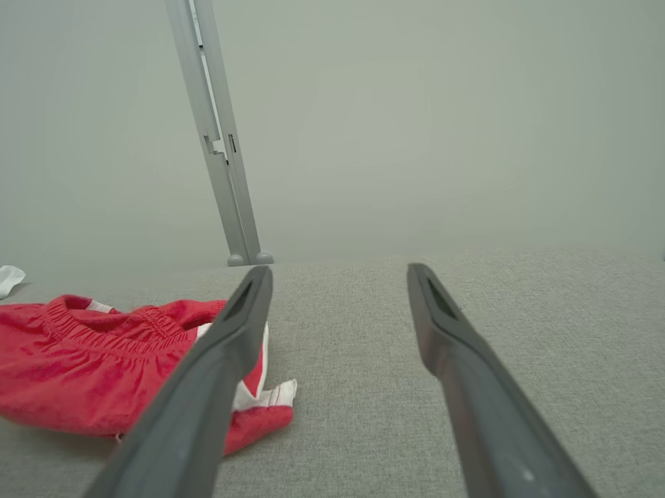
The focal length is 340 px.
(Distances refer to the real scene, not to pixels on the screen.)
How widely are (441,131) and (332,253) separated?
13.21 inches

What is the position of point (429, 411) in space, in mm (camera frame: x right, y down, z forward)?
(66, 110, 231)

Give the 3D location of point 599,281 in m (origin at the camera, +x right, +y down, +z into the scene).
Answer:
(0.281, 0.035, 0.358)

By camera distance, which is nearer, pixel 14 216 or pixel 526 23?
pixel 526 23

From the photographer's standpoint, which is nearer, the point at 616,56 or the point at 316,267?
the point at 316,267

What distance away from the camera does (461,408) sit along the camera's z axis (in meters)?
0.069

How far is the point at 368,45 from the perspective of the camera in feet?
1.953

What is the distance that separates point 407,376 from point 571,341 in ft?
0.469

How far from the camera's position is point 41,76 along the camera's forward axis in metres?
0.630

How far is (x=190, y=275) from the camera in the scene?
446mm

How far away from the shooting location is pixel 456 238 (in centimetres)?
74.7

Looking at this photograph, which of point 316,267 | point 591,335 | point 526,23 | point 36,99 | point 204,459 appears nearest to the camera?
point 204,459

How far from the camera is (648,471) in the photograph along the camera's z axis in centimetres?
18.7

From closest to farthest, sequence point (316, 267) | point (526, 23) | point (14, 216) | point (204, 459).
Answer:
1. point (204, 459)
2. point (316, 267)
3. point (526, 23)
4. point (14, 216)

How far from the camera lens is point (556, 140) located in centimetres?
65.3

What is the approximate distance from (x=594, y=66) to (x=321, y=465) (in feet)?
2.516

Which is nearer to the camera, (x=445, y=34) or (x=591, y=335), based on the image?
(x=591, y=335)

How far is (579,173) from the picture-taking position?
26.76 inches

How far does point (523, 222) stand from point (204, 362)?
78.9 cm

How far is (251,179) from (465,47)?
0.467 metres

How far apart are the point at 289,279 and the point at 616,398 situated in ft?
1.016

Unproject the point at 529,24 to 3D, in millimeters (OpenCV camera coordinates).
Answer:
(337, -385, 574)

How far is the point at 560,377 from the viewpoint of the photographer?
24.9 centimetres
